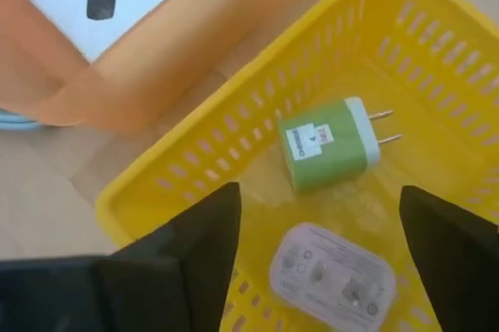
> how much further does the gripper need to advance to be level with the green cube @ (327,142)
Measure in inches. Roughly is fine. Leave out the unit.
2
